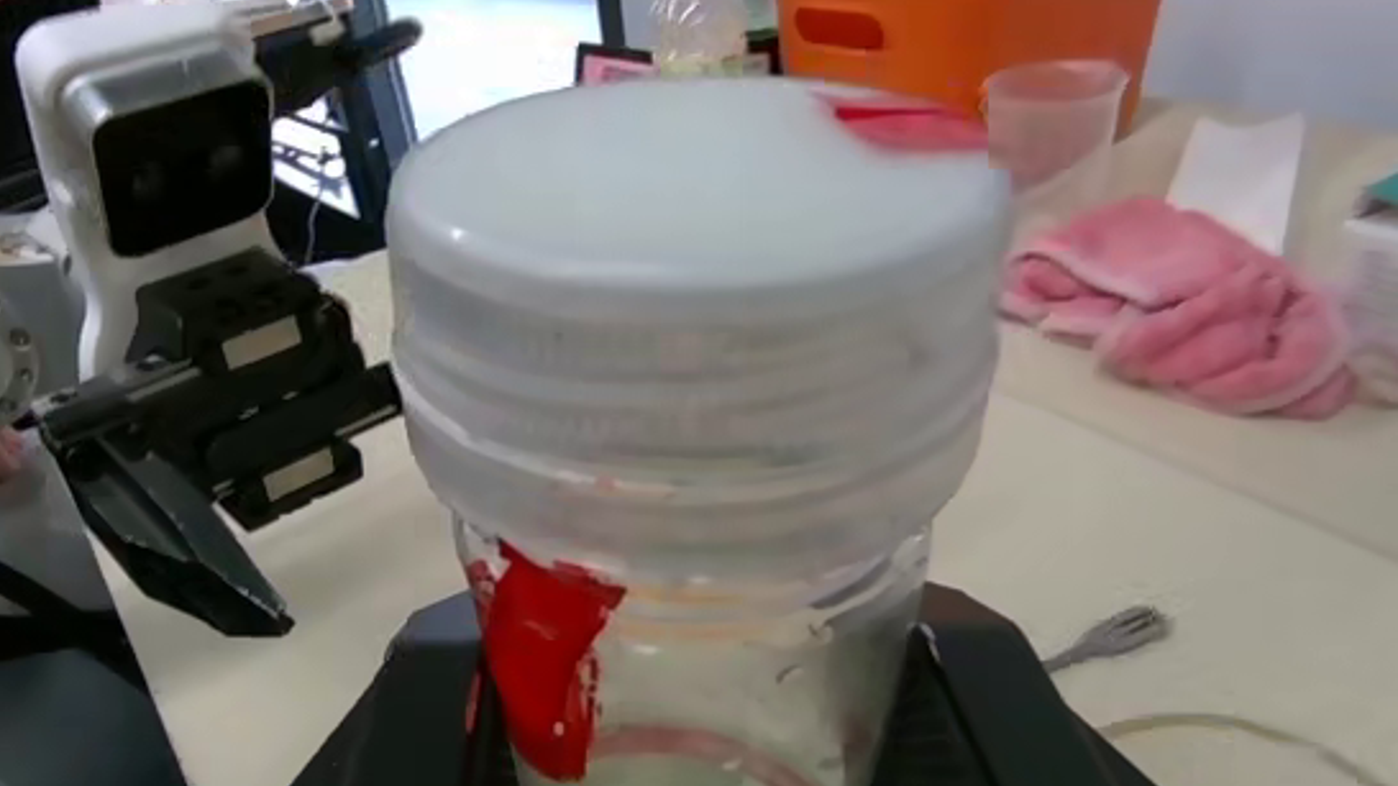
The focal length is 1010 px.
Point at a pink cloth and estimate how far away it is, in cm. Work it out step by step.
Position in the image: (1184, 308)
Edge pixels: (1053, 236), (1347, 399)
Apparent span = sqrt((1347 - 1053)^2 + (399 - 236)^2) = 336 px
Real span: about 15.8 cm
Distance = focal length * real span / apparent span = 1010 * 15.8 / 336 = 47.5 cm
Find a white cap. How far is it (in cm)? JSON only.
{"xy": [695, 339], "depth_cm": 5.3}
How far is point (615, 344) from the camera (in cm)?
5.4
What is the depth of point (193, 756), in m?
0.363
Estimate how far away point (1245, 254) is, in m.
0.461
